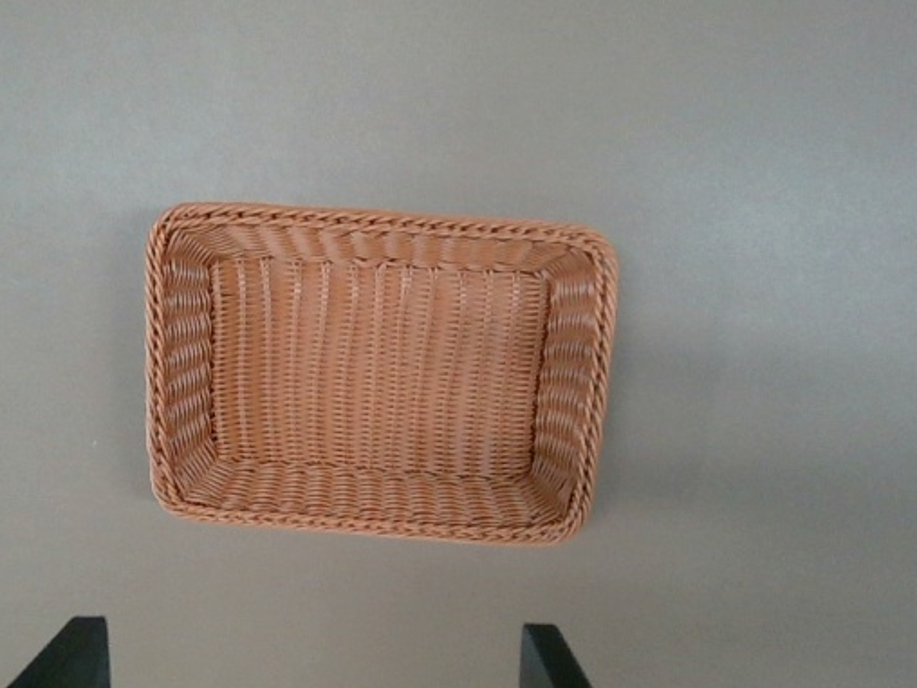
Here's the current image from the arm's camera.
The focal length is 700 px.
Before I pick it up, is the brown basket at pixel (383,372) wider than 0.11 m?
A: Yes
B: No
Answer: A
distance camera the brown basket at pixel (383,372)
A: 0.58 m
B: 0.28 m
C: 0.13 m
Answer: A
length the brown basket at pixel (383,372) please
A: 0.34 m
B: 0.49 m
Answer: A
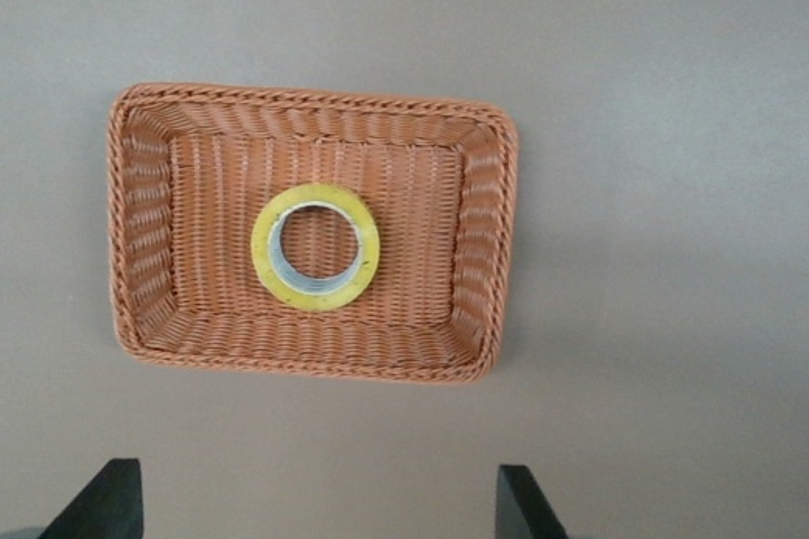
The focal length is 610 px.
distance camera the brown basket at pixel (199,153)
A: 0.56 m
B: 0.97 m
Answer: A
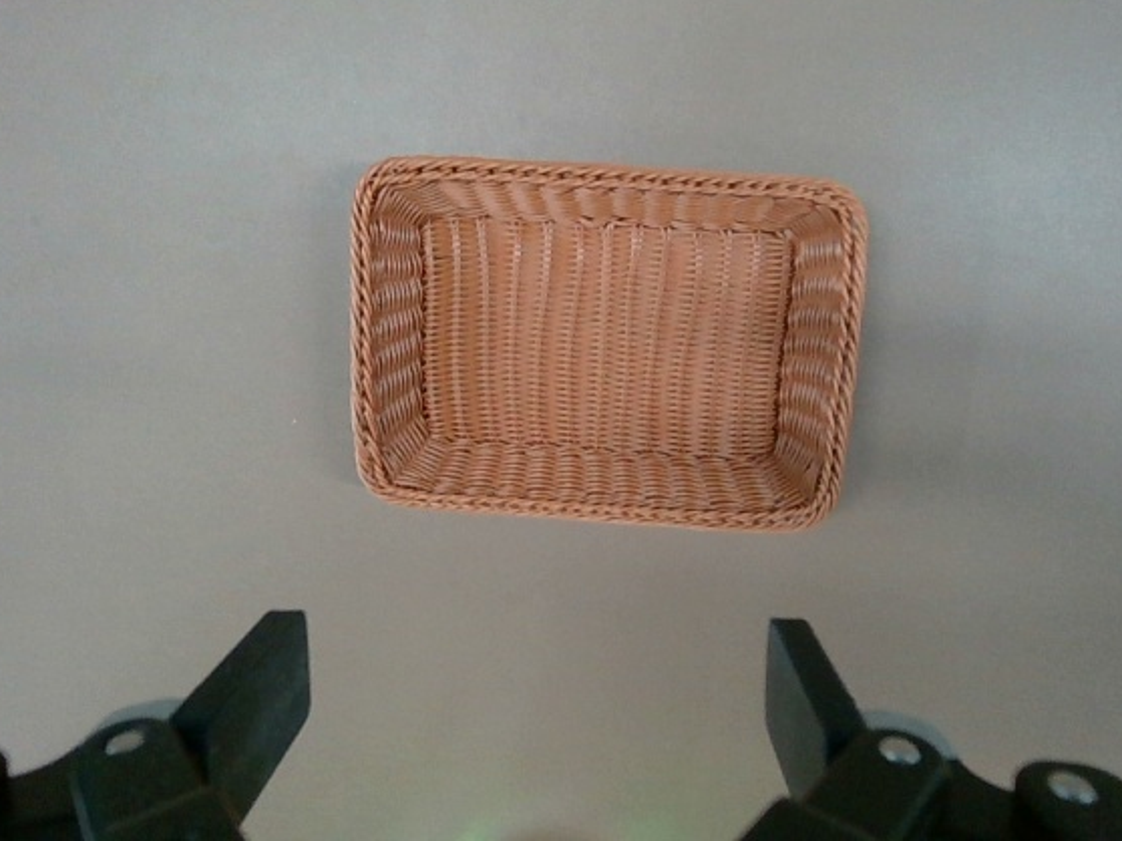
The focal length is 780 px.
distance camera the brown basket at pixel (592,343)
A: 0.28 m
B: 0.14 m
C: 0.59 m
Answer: C
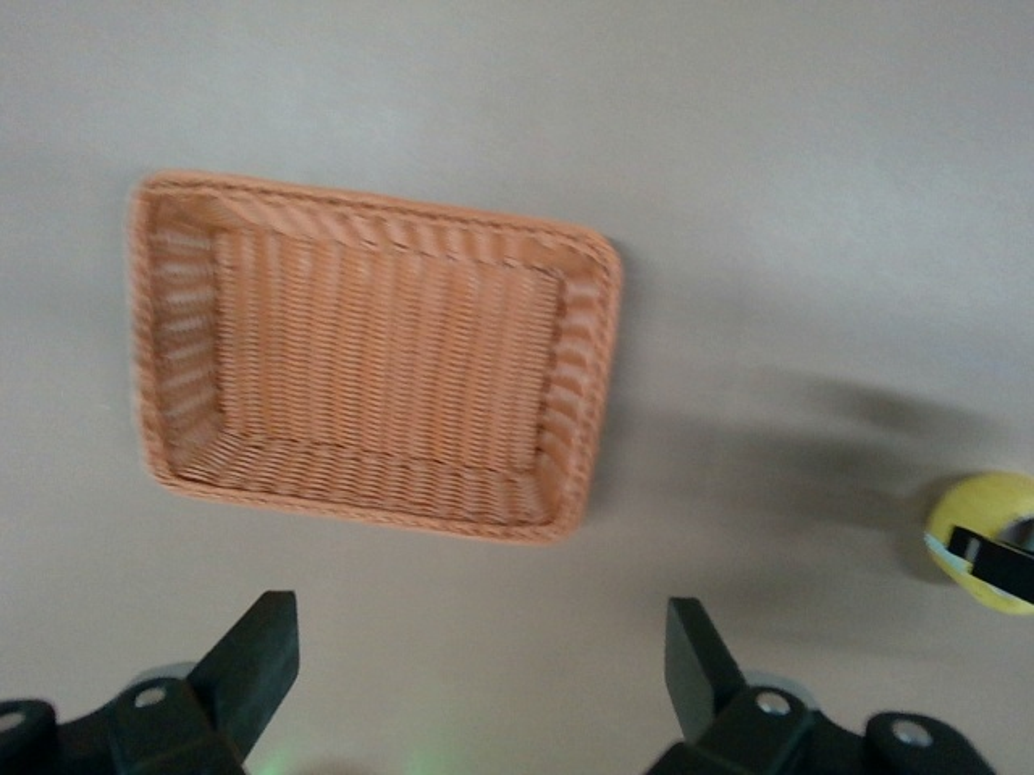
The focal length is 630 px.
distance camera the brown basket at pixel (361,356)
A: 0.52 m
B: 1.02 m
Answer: A
